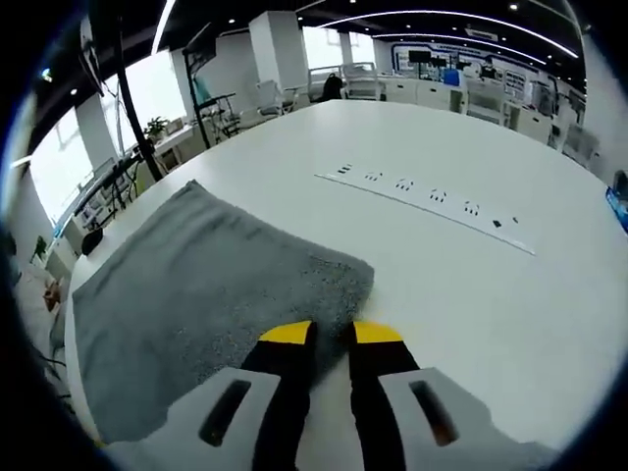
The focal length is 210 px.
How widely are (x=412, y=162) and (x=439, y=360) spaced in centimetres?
25.3

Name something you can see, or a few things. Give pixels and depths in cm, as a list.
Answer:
- towel (196,285): 15.3 cm
- white power strip (431,206): 19.3 cm

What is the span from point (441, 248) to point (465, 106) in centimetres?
238.2

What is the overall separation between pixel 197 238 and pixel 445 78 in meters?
3.35

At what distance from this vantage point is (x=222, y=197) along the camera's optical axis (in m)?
0.27

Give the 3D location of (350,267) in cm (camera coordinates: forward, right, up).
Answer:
(13.7, 1.8, -2.6)

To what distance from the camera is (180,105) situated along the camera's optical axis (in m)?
2.98

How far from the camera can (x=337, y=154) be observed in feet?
1.03

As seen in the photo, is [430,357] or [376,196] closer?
[430,357]

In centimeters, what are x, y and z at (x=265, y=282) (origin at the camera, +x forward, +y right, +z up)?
(14.7, -4.4, -4.0)

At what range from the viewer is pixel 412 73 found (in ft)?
13.44

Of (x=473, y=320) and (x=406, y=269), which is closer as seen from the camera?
(x=473, y=320)

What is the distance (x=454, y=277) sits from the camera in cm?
13.2

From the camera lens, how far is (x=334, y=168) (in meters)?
0.28

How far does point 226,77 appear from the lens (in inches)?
131.00

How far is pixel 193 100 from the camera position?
1.21m

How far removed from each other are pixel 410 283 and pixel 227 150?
0.51m

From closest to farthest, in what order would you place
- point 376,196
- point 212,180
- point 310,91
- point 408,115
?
point 376,196
point 212,180
point 408,115
point 310,91
